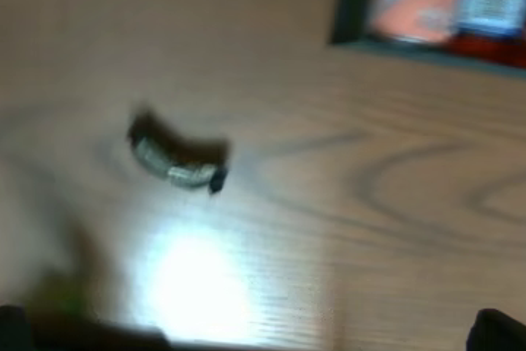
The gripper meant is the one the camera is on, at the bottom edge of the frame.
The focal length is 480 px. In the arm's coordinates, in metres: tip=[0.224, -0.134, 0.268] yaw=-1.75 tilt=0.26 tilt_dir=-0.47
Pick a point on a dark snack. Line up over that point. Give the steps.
Dark snack: pixel (187, 163)
Spot straight below the gripper: (215, 134)
Gap right in the picture: about -0.022 m
Gap up in the picture: about -0.022 m
Picture right, in the arm's axes = (cos(yaw), sin(yaw)) = (cos(-1.75), sin(-1.75)) = (-0.178, -0.984)
Picture up, in the arm's axes = (-sin(yaw), cos(yaw)) = (0.984, -0.178)
Move = gap right * picture right + gap up * picture up = -0.022 * (-0.178, -0.984) + (-0.022) * (0.984, -0.178) = (-0.018, 0.026) m
New position = tip + move = (0.224, -0.134) + (-0.018, 0.026) = (0.206, -0.108) m
Length of the move = sqrt((-0.018)^2 + 0.026^2) = 0.032 m
Lined up to begin with (within 0.02 m)? 0.032 >= 0.02, so no
